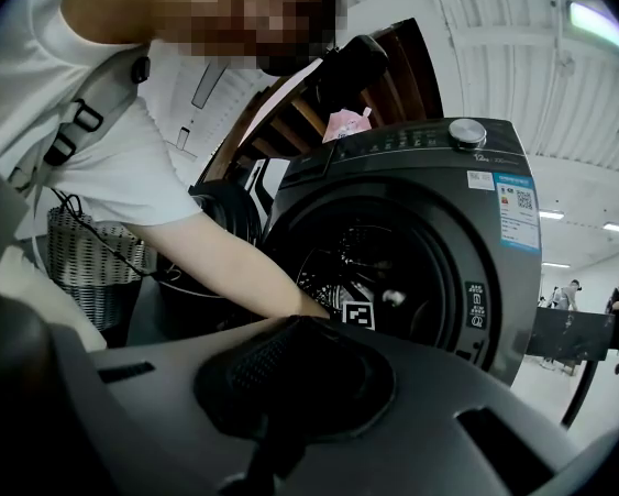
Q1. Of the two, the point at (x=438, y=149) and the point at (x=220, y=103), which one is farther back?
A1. Of the point at (x=438, y=149) and the point at (x=220, y=103), the more distant from the viewpoint is the point at (x=220, y=103).

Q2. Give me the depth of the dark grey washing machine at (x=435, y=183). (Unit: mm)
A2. The dark grey washing machine at (x=435, y=183) sits 203 mm from the camera.

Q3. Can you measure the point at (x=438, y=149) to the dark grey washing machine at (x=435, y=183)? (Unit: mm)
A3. The vector from the point at (x=438, y=149) to the dark grey washing machine at (x=435, y=183) has a length of 71 mm.

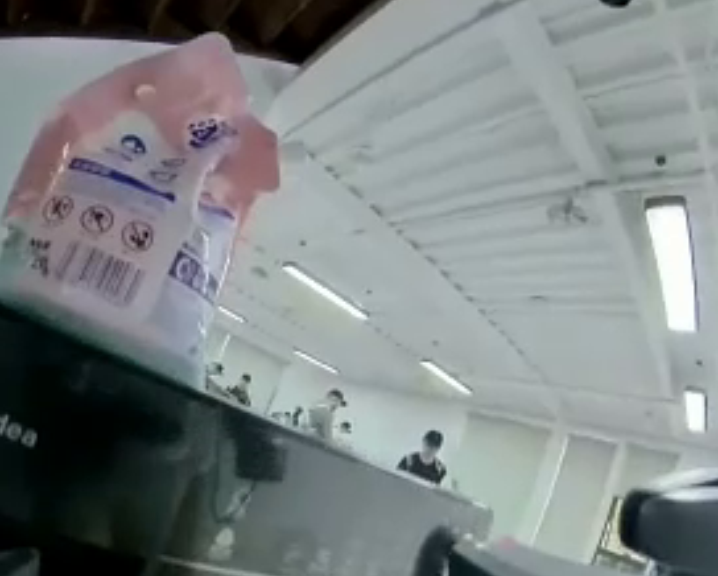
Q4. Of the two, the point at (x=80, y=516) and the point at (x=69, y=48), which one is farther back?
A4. Of the point at (x=80, y=516) and the point at (x=69, y=48), the more distant from the viewpoint is the point at (x=69, y=48).

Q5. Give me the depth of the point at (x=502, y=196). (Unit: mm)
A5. The point at (x=502, y=196) sits 2554 mm from the camera.

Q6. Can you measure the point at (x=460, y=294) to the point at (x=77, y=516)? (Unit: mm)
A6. The vector from the point at (x=460, y=294) to the point at (x=77, y=516) has a length of 3827 mm.

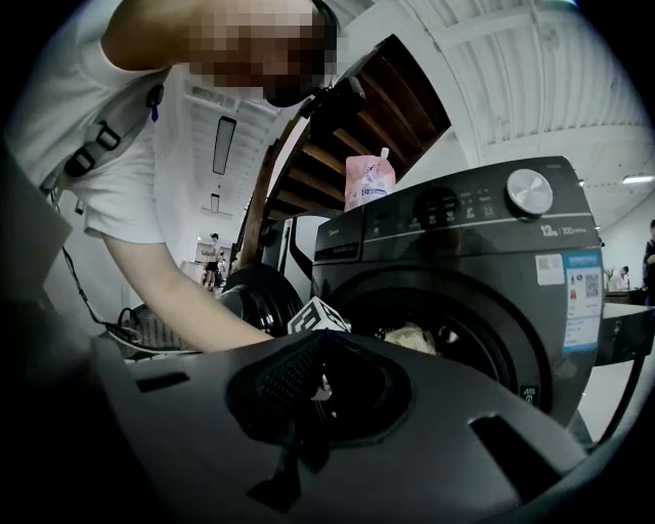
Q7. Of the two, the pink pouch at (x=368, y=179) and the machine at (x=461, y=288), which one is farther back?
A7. Of the pink pouch at (x=368, y=179) and the machine at (x=461, y=288), the more distant from the viewpoint is the pink pouch.

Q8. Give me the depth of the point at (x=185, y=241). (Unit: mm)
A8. The point at (x=185, y=241) sits 2951 mm from the camera.

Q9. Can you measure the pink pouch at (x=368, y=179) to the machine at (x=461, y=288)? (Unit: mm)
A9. The vector from the pink pouch at (x=368, y=179) to the machine at (x=461, y=288) has a length of 384 mm.

